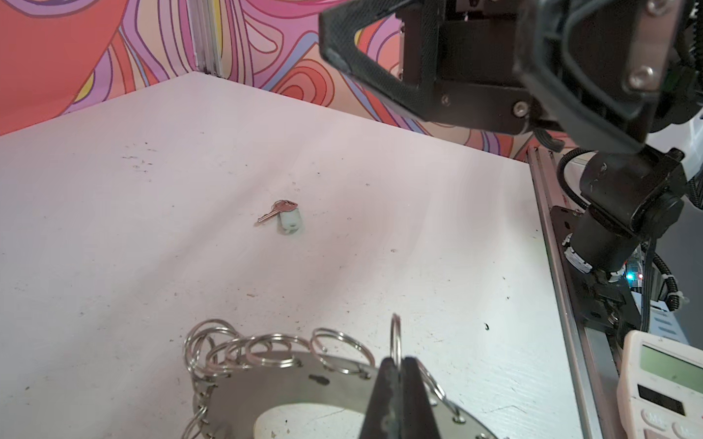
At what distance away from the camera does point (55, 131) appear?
0.506m

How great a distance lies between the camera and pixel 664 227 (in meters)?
0.290

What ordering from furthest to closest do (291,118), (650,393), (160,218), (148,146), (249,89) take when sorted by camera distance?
1. (249,89)
2. (291,118)
3. (148,146)
4. (160,218)
5. (650,393)

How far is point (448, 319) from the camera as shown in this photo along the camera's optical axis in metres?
0.318

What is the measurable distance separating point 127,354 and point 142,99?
1.554 ft

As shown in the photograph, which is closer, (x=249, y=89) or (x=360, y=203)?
(x=360, y=203)

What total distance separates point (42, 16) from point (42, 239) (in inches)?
14.01

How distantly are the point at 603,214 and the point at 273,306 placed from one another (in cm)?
35.6

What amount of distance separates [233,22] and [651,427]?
0.876m

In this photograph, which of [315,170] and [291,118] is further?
[291,118]

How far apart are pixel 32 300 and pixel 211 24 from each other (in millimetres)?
630

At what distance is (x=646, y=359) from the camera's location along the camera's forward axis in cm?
25.2

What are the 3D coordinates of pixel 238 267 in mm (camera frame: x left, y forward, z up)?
(108, 348, -43)

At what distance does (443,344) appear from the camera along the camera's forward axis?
0.299 metres

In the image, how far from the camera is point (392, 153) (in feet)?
1.804

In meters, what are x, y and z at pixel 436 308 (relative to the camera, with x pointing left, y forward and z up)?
(-0.086, 0.326, -0.082)

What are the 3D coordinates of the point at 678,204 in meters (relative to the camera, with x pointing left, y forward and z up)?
(-0.311, 0.274, 0.013)

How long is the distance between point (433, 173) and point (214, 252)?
12.84 inches

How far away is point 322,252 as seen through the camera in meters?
0.370

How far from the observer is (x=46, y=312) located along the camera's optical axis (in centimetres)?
30.3

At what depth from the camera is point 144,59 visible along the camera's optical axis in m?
0.664

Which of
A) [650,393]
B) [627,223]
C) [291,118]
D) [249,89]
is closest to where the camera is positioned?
[650,393]

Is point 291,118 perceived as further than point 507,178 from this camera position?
Yes
